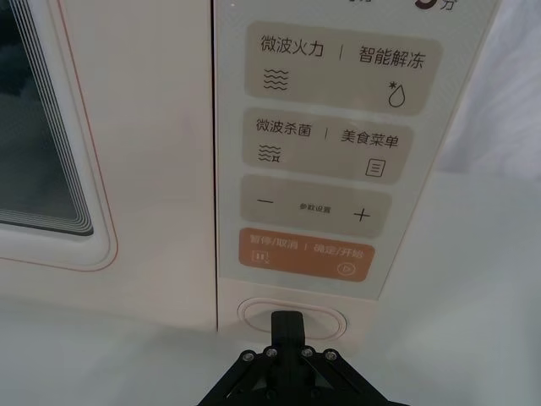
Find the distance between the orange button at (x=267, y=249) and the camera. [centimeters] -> Looks like 15 cm.
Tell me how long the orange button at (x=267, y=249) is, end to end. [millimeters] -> around 59 mm
